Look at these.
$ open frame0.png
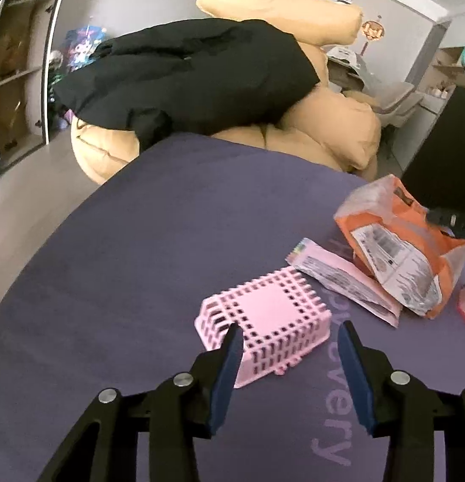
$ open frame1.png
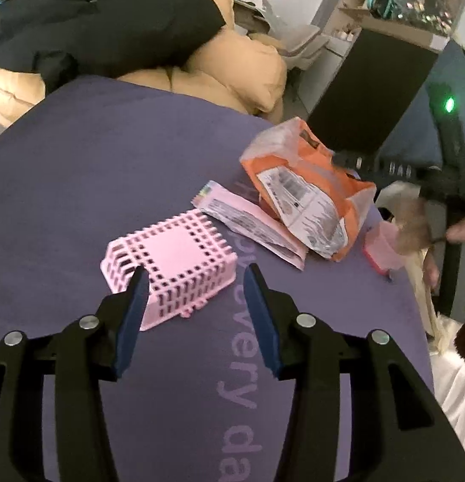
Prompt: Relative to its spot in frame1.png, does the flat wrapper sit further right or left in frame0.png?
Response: right

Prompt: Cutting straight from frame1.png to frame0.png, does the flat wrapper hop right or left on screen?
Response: right

